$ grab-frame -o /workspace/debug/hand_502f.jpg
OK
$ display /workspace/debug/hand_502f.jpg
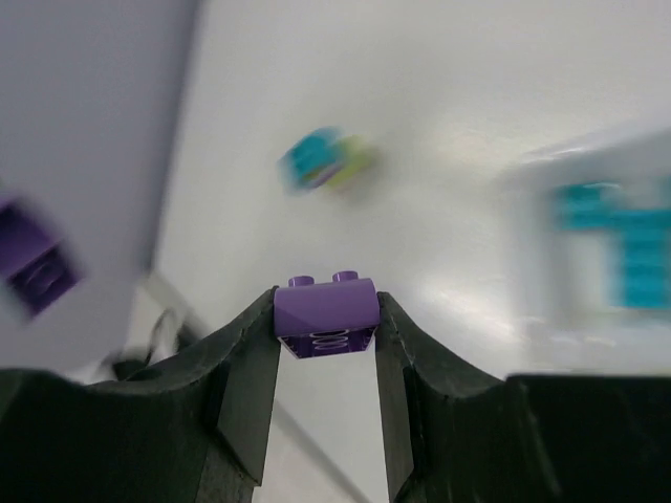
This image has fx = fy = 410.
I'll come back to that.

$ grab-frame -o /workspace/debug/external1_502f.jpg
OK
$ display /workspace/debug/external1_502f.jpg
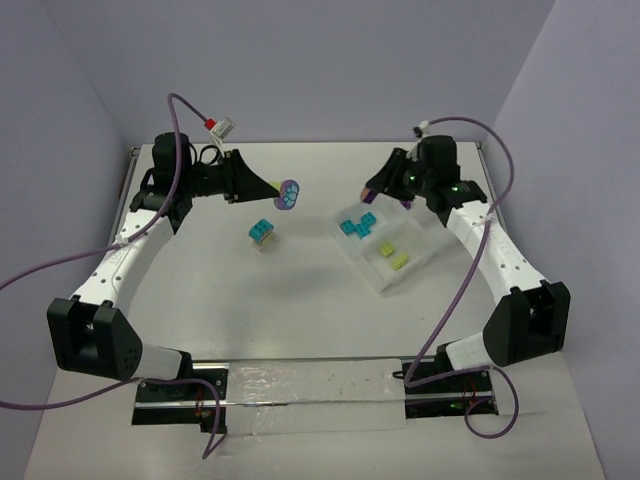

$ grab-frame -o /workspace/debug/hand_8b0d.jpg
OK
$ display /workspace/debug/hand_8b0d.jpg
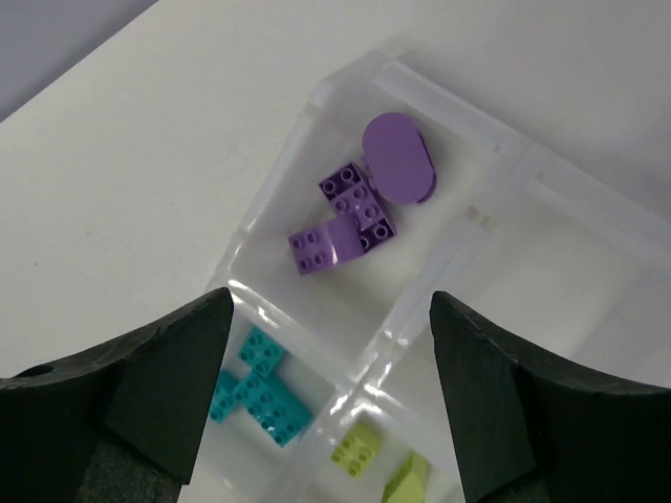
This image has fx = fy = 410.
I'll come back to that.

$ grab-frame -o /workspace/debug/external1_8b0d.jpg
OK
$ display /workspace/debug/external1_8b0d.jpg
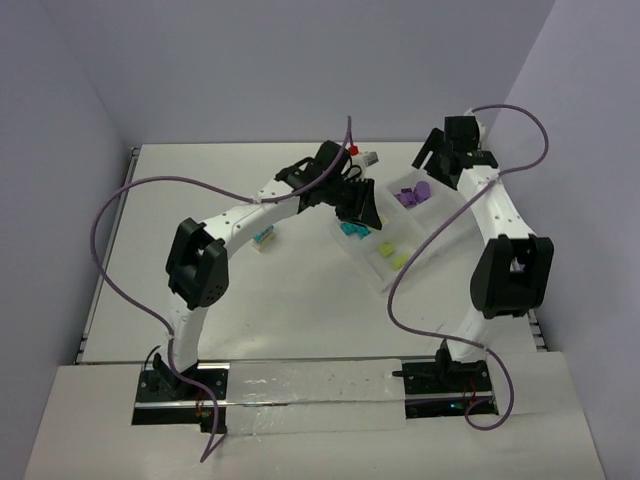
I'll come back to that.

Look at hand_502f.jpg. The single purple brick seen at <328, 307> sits 0.125 m from the camera.
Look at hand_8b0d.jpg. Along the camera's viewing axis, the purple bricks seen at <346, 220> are 0.291 m out.
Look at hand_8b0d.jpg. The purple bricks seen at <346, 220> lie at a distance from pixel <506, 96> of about 0.137 m.
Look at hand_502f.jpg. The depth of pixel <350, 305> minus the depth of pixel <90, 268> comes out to -0.631 m.
